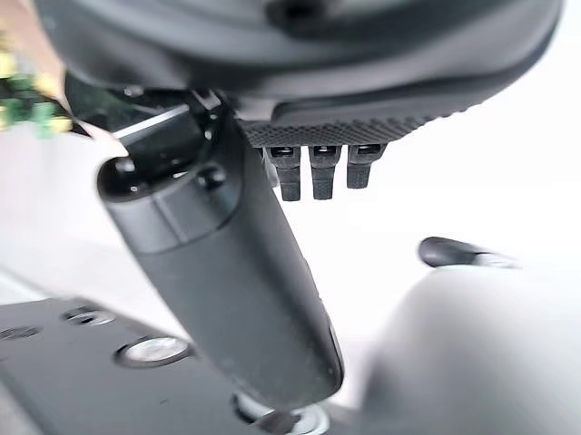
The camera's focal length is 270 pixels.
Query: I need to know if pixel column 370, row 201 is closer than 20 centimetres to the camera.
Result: no
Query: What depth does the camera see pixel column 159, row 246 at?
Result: about 6.1 centimetres
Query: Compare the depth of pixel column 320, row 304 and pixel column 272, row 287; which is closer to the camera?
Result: pixel column 272, row 287
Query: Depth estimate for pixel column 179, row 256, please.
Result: about 6.2 centimetres
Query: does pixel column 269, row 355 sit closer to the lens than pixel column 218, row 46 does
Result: no
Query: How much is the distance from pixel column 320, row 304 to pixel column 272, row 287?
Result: about 3.0 centimetres
